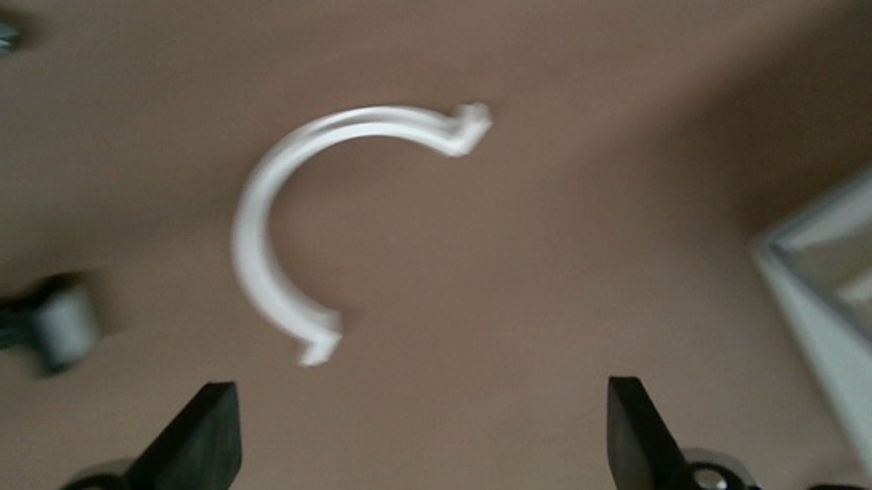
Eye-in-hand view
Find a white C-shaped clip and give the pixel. (257, 214)
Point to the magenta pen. magenta pen not visible
